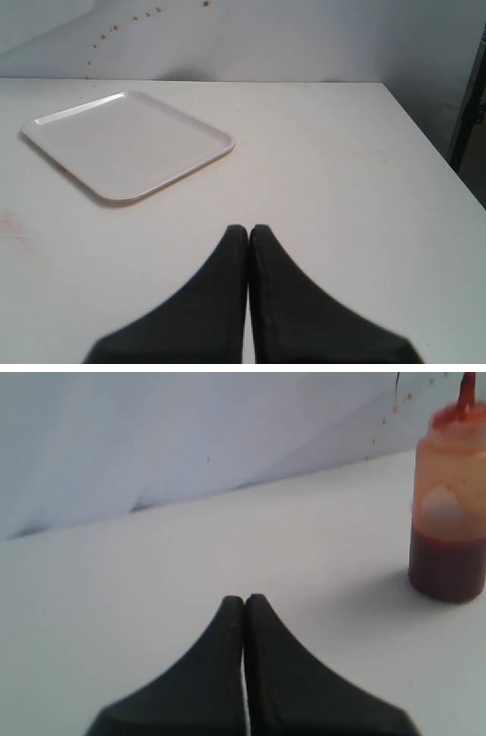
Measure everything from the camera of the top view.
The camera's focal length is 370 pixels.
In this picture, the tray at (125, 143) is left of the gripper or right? left
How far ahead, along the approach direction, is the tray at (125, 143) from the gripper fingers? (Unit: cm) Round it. approx. 40 centimeters
